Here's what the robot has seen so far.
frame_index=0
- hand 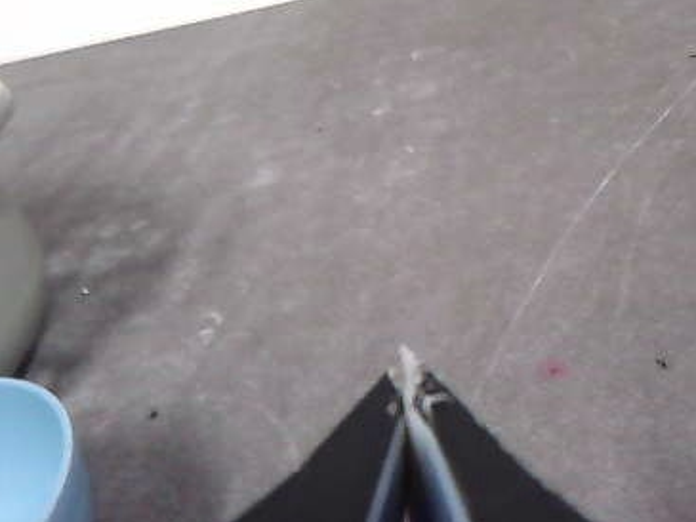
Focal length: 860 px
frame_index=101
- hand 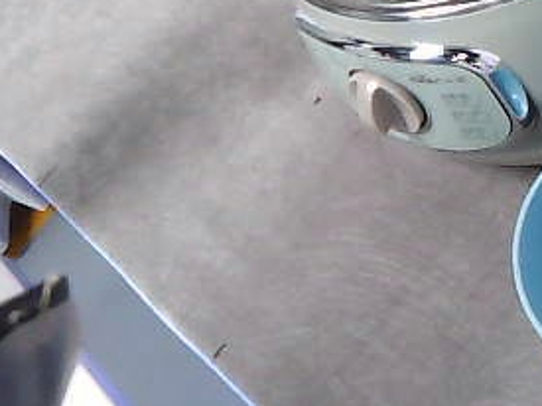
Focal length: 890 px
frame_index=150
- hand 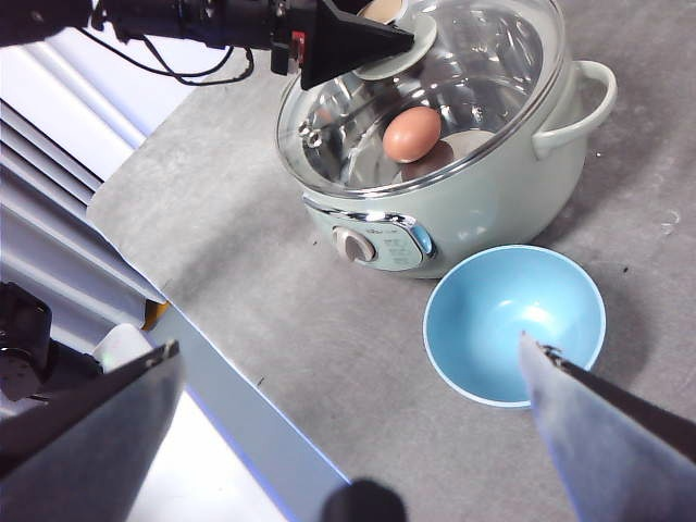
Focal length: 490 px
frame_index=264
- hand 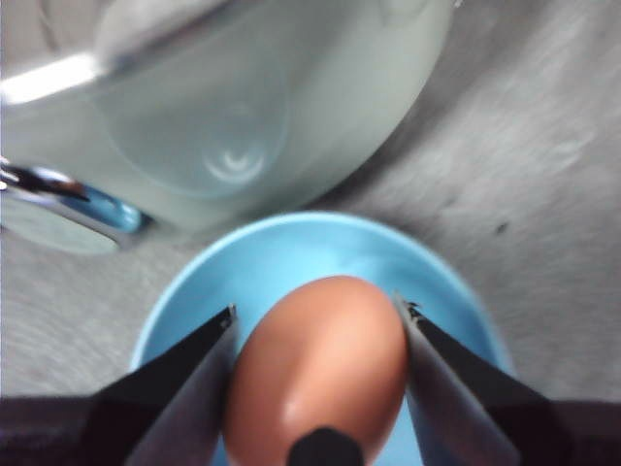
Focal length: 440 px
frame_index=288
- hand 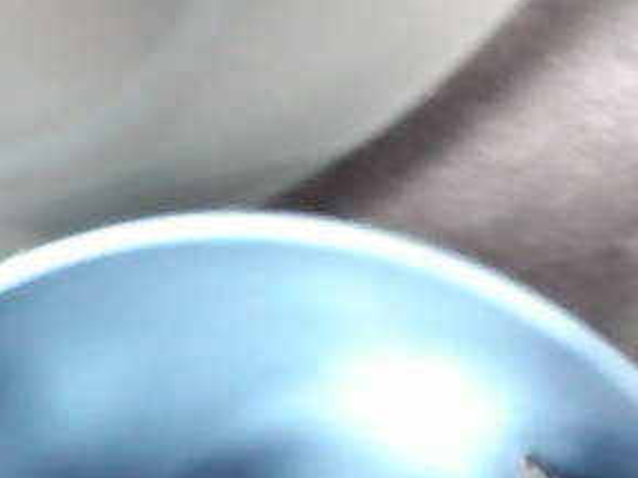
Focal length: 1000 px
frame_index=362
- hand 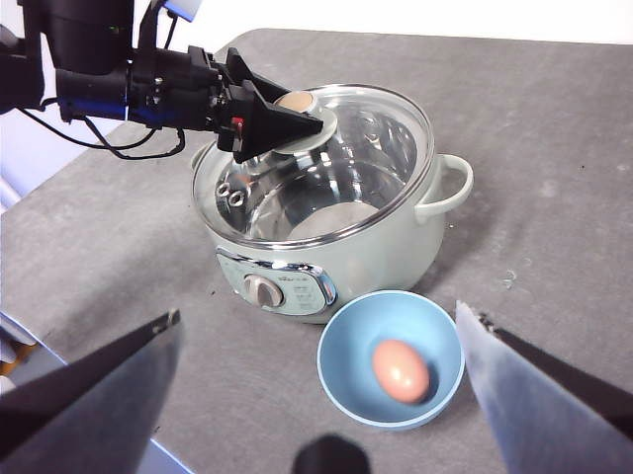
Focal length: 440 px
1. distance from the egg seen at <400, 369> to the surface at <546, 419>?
That's roughly 286 mm.
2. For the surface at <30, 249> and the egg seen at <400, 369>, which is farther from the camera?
Farther: the surface at <30, 249>
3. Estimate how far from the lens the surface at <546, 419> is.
Roughly 92 mm from the viewpoint.
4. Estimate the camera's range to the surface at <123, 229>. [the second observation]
Maybe 572 mm.
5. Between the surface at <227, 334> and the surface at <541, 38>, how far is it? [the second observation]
roughly 241 mm
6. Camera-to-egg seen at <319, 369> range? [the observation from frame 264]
About 91 mm from the camera.
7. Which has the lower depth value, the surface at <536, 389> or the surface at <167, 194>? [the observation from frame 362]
The surface at <536, 389> is nearer the lens.
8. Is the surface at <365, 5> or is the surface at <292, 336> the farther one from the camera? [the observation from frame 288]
The surface at <365, 5> is the farther one.
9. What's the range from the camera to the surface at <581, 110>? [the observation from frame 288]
172 mm.
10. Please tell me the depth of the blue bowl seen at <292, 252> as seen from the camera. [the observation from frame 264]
I'd say 167 mm.
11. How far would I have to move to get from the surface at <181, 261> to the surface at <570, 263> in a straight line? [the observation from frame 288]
Close to 78 mm.
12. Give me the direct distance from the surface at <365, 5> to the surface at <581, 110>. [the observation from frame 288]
It's about 41 mm.
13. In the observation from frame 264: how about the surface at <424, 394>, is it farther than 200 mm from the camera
no
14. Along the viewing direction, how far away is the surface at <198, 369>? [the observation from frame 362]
About 461 mm from the camera.
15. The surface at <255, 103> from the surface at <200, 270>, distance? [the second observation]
My estimate is 114 mm.
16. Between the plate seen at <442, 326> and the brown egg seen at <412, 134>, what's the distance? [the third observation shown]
Around 174 mm.
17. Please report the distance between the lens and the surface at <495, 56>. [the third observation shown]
Looks like 430 mm.
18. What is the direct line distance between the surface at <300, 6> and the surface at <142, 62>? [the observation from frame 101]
Around 272 mm, point to point.
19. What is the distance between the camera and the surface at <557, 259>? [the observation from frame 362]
Looks like 447 mm.
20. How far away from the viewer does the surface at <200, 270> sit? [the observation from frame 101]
I'd estimate 520 mm.
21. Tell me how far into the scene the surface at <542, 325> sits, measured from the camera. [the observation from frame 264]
It's 183 mm away.
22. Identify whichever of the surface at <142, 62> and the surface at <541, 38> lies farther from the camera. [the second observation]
Probably the surface at <142, 62>.
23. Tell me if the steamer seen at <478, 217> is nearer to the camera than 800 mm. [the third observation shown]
yes
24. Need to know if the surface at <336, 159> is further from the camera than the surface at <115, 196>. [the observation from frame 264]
yes
